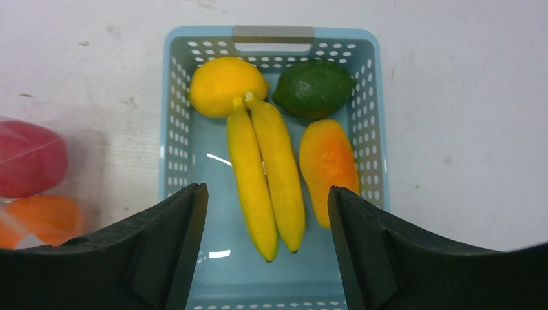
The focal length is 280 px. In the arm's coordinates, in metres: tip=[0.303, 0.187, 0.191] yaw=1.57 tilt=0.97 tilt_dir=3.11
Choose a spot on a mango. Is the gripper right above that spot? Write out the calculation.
Mango: pixel (326, 158)
Going straight down, the gripper lands at: (262, 186)
Error right in the picture: about 0.067 m
Error up in the picture: about 0.029 m
Picture right, in the arm's axes = (cos(yaw), sin(yaw)) = (cos(1.57), sin(1.57)) = (0.001, 1.000)
Picture up, in the arm's axes = (-sin(yaw), cos(yaw)) = (-1.000, 0.001)
Move = error right * picture right + error up * picture up = 0.067 * (0.001, 1.000) + 0.029 * (-1.000, 0.001) = (-0.029, 0.067) m
Target = tip + move = (0.303, 0.187) + (-0.029, 0.067) = (0.274, 0.254) m
Length of the move = sqrt((-0.029)^2 + 0.067^2) = 0.073 m
Lined up (within 0.02 m)? 0.073 >= 0.02, so no
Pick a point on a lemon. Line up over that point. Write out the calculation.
Lemon: pixel (227, 77)
Going straight down, the gripper lands at: (262, 186)
Error right in the picture: about -0.037 m
Error up in the picture: about 0.111 m
Picture right, in the arm's axes = (cos(yaw), sin(yaw)) = (cos(1.57), sin(1.57)) = (0.001, 1.000)
Picture up, in the arm's axes = (-sin(yaw), cos(yaw)) = (-1.000, 0.001)
Move = error right * picture right + error up * picture up = -0.037 * (0.001, 1.000) + 0.111 * (-1.000, 0.001) = (-0.111, -0.037) m
Target = tip + move = (0.303, 0.187) + (-0.111, -0.037) = (0.192, 0.150) m
Length of the move = sqrt((-0.111)^2 + (-0.037)^2) = 0.117 m
Lined up to begin with (within 0.02 m)? 0.117 >= 0.02, so no
